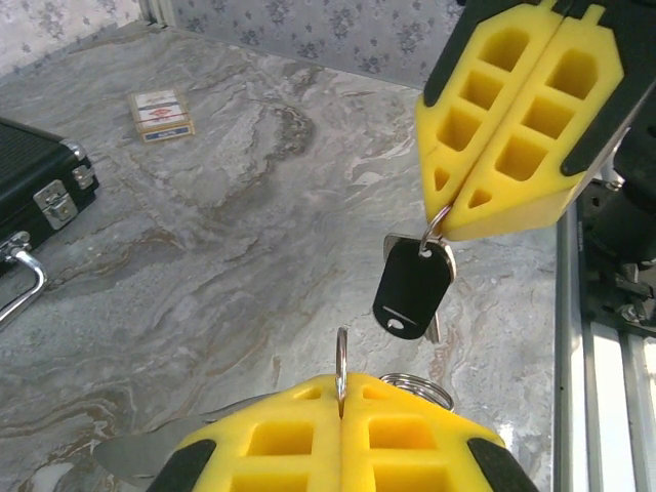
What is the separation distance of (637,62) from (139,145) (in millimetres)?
473

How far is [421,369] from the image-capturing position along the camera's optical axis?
0.301 metres

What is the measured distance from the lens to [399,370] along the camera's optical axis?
0.981 feet

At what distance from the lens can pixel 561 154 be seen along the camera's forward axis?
10.1 centimetres

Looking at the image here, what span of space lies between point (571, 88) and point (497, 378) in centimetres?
24.7

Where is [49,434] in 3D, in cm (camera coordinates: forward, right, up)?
(25.5, -18.2, -12.0)

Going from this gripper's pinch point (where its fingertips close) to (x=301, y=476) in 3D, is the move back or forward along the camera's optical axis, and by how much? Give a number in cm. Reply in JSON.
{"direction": "back", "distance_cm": 3.6}

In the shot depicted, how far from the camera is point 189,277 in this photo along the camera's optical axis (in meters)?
0.342

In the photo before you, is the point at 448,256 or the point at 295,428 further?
the point at 448,256

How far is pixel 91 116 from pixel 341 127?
1.010 feet

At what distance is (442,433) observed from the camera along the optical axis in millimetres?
65

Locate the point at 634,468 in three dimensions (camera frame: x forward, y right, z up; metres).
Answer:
(0.265, 0.201, -0.148)

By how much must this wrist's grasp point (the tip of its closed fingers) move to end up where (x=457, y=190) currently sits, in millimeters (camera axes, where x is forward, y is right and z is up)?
(22, 34, 51)

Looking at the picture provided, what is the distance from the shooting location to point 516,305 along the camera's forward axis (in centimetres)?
34.4

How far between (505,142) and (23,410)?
1.071ft

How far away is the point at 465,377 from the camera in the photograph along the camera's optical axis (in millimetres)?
299

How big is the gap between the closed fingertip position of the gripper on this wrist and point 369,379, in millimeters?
12

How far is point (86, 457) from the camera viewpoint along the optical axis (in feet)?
0.814

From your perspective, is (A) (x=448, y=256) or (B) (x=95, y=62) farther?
(B) (x=95, y=62)

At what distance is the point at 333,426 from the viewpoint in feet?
0.221

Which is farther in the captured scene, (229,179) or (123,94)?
(123,94)

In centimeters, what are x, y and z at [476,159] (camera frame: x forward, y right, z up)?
(11.1, 4.0, 2.4)

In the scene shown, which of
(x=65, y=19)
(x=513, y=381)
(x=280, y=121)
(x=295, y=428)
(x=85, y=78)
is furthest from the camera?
(x=65, y=19)

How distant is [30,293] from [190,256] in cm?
12.2

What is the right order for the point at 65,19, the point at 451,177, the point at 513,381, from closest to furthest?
the point at 451,177
the point at 513,381
the point at 65,19

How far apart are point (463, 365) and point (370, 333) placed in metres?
0.074

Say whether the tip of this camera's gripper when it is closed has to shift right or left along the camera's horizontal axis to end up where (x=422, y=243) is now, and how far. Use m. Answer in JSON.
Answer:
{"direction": "right", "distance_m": 0.026}
